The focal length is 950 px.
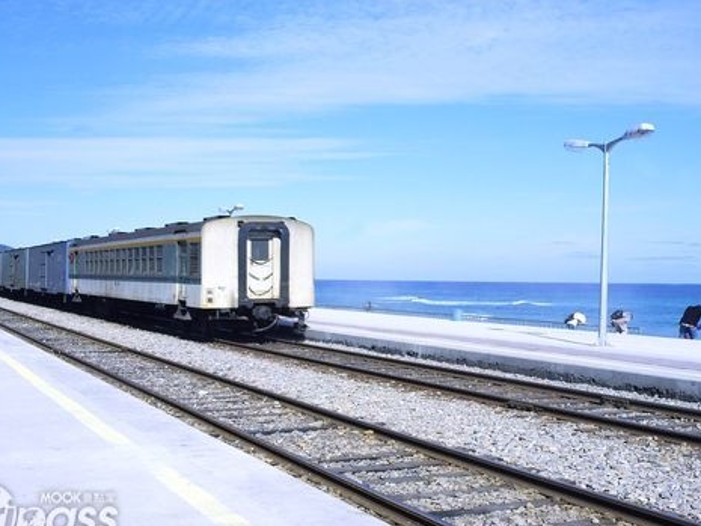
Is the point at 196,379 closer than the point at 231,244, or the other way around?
the point at 196,379

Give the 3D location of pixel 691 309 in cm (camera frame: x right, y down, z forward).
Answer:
(967, 133, 2667)

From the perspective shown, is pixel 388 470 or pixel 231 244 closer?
pixel 388 470

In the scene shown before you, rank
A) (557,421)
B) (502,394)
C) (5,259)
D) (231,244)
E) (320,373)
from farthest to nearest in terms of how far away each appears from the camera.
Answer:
(5,259) > (231,244) > (320,373) > (502,394) > (557,421)

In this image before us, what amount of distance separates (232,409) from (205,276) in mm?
10673

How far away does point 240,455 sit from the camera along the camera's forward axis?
8.12m

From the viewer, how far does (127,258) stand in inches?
1126

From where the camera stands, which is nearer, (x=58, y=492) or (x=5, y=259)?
(x=58, y=492)

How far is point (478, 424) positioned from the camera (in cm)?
1120

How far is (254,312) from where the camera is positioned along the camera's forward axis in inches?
921

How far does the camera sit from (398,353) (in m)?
21.5

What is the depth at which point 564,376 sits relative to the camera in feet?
53.9

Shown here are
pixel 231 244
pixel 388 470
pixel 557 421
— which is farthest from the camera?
pixel 231 244

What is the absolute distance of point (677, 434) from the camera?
10.1 metres

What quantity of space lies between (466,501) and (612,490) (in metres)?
1.33

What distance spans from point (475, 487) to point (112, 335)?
787 inches

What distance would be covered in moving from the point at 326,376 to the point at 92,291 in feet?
63.1

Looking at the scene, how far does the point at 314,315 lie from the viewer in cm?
3683

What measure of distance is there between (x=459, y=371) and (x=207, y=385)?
4.60m

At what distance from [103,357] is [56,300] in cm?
2555

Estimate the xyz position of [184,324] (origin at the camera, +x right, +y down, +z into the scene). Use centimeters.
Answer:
(-459, 172, 2659)

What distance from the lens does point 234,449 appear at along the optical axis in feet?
27.7

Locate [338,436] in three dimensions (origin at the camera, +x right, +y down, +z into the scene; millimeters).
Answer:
(-130, 1876, 10306)
